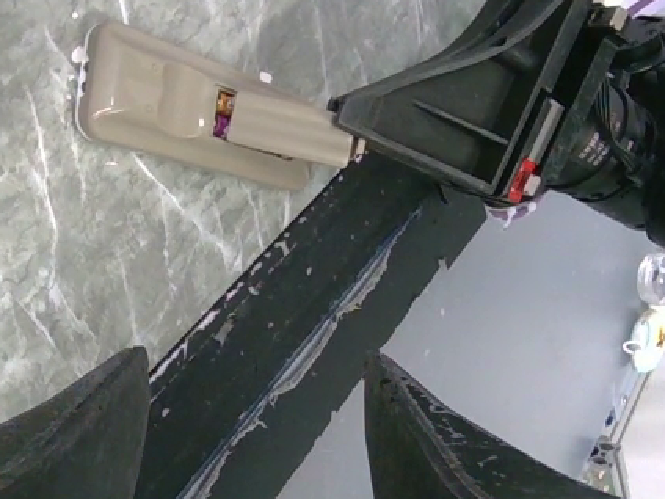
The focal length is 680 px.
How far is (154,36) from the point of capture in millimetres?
288

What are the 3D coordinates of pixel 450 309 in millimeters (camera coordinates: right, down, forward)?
(87, 45, 510)

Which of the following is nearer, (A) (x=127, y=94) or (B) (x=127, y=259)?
(A) (x=127, y=94)

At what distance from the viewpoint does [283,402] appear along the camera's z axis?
0.377 m

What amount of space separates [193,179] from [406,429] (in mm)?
248

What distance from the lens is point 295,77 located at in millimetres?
374

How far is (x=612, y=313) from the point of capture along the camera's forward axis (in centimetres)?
77.6

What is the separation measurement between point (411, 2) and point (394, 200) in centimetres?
12.8

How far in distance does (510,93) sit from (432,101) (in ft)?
0.126

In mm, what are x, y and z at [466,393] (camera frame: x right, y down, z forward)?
(105, 114, 538)

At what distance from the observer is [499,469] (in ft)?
0.277

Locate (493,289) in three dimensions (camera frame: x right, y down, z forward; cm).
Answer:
(12.9, 3.3, 55.7)

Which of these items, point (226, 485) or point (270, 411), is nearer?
point (226, 485)

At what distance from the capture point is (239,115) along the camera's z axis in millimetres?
315

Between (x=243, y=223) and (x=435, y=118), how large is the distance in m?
0.110

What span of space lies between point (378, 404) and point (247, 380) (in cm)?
25.0

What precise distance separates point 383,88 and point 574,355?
497 millimetres

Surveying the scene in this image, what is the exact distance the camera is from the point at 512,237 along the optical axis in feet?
1.887

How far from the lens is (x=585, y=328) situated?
721 mm

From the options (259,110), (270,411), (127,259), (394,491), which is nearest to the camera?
(394,491)

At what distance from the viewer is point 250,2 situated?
0.346 meters

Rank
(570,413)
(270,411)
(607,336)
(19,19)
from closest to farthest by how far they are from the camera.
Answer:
1. (19,19)
2. (270,411)
3. (570,413)
4. (607,336)

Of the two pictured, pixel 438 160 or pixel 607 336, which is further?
pixel 607 336
